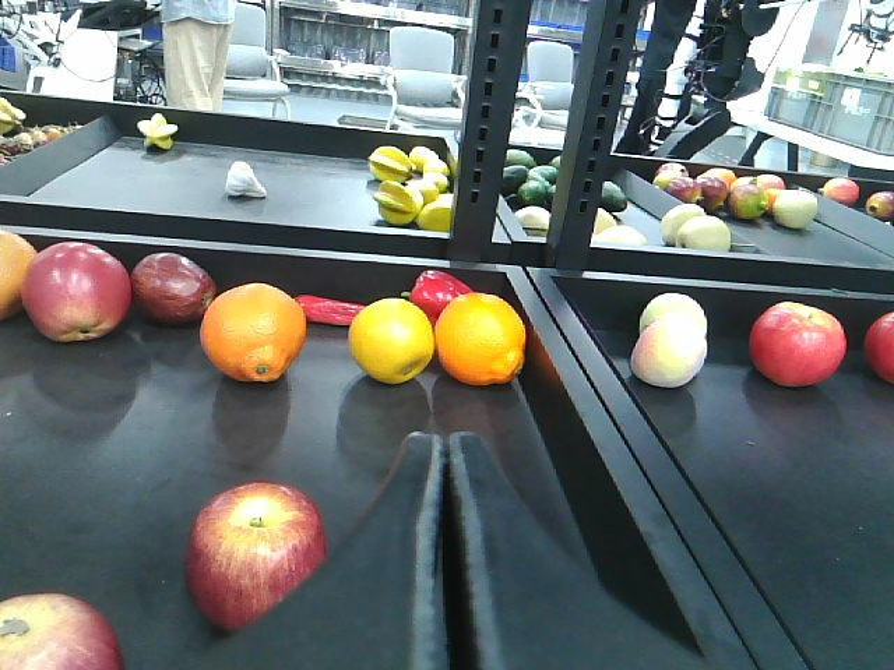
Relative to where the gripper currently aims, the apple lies 3.9 inches left and 7.3 inches down.
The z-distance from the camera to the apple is 14.9 inches.
